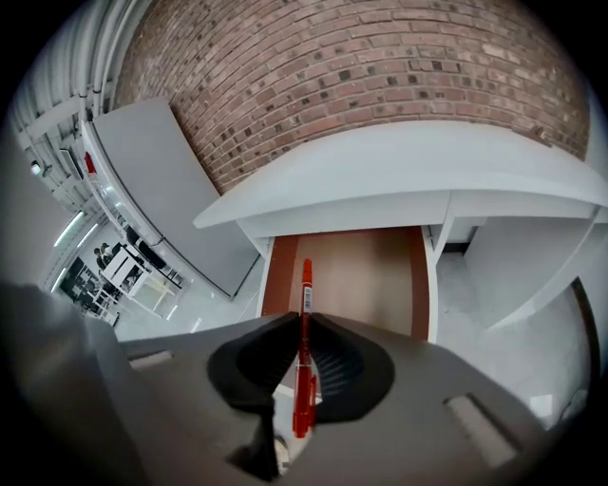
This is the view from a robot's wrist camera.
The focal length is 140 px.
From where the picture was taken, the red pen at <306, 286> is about 0.121 meters away.
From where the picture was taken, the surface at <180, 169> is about 0.673 meters away.
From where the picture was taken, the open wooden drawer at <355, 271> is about 0.301 meters away.
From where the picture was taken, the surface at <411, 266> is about 0.252 meters away.
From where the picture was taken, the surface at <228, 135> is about 0.674 meters away.
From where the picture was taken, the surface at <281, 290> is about 0.305 meters away.
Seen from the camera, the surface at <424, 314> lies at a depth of 0.171 meters.
